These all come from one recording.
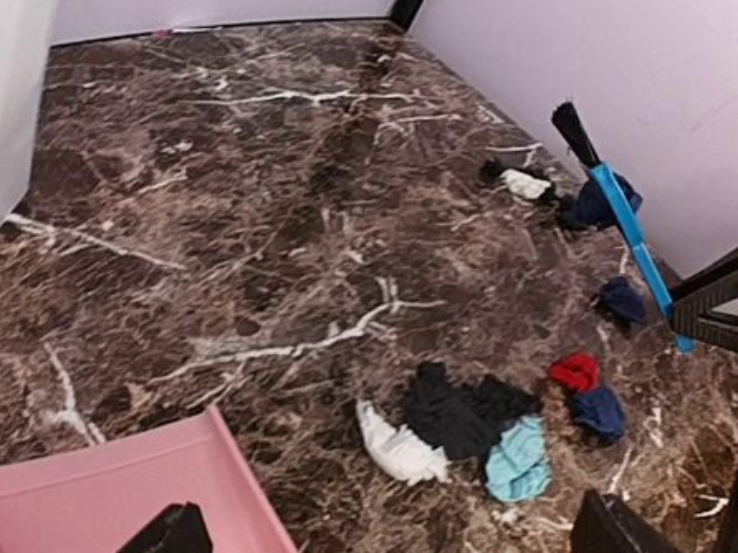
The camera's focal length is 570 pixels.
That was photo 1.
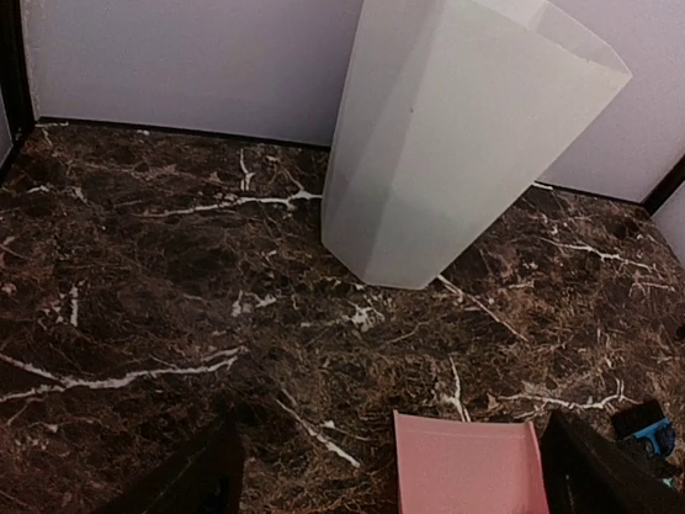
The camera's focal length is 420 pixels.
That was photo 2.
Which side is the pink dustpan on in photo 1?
Left.
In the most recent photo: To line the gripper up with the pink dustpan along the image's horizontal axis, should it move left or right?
Right.
